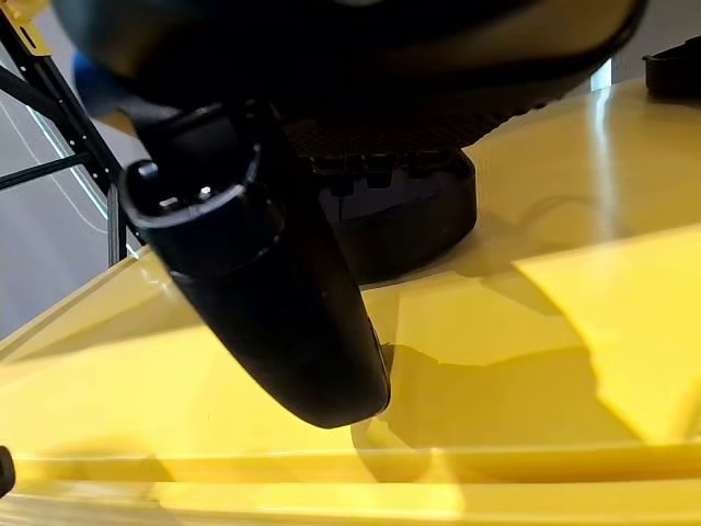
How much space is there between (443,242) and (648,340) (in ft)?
0.31

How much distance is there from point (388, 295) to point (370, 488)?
0.10 m

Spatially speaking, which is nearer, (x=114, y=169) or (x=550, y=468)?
(x=550, y=468)

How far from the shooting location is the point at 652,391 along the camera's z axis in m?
0.10

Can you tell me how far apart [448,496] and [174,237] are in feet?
0.28

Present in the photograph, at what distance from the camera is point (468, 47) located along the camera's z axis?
46 millimetres

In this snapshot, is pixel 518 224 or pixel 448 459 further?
pixel 518 224

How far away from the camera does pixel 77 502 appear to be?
120 mm

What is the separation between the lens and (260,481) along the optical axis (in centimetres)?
11.8

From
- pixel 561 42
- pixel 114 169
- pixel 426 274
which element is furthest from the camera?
pixel 114 169

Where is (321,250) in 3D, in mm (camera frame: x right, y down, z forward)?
(-5, -4, 64)

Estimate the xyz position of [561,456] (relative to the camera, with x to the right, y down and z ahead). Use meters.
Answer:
(0.056, 0.048, 0.087)

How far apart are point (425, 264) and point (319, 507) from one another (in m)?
0.13

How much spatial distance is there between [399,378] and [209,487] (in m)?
0.07

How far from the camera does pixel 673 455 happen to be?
82mm

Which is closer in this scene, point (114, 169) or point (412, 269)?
point (412, 269)

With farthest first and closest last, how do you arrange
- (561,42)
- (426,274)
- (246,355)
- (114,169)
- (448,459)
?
(114,169)
(426,274)
(448,459)
(246,355)
(561,42)

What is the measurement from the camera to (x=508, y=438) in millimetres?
94

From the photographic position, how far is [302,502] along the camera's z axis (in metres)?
0.09

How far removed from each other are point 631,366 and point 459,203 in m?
0.10

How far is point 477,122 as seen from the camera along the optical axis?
0.212 feet

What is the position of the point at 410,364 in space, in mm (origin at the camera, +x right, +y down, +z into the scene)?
(24, 35, 128)

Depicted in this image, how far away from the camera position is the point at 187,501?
0.351 feet
